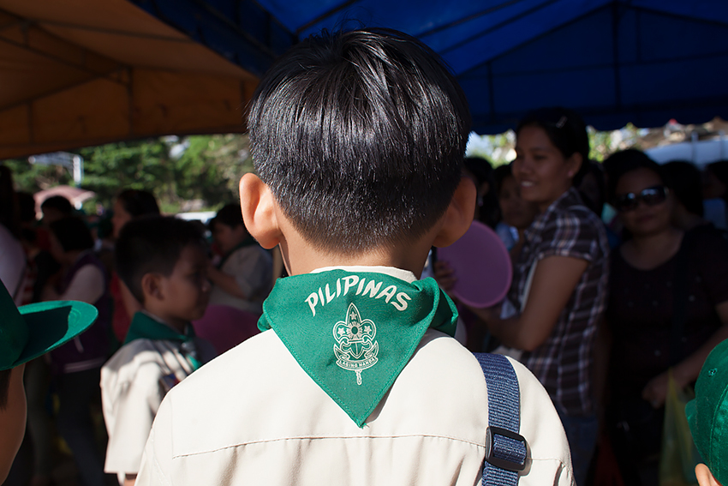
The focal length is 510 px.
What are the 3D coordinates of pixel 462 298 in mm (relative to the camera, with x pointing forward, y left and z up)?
(1754, -340, -193)

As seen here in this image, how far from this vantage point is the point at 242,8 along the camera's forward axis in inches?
116

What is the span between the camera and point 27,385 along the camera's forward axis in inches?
133

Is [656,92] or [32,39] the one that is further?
[656,92]

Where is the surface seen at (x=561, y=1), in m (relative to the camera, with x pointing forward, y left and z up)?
(4.32, -1.68, 2.06)

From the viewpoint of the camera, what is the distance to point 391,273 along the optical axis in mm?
732

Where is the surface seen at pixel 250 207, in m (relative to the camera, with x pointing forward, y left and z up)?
(0.79, 0.18, 0.06)

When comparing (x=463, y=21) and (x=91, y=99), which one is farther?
(x=91, y=99)

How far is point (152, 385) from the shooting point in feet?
4.82

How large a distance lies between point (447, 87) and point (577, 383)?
56.9 inches

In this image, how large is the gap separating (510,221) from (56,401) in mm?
4933

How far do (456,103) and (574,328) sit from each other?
1323 millimetres

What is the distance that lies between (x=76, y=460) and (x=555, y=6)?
16.4 ft

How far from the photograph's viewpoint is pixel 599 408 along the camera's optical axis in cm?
237

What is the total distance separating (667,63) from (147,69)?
5.05m

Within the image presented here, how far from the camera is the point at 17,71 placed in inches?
170

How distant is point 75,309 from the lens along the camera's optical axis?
3.68ft

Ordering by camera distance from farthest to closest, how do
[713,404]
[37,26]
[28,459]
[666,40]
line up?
[666,40] > [37,26] > [28,459] > [713,404]

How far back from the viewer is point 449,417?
2.20 feet

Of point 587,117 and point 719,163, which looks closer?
point 719,163

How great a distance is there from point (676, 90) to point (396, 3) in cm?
337

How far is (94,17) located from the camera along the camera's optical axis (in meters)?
3.20

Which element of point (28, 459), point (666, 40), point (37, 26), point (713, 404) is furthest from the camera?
point (666, 40)
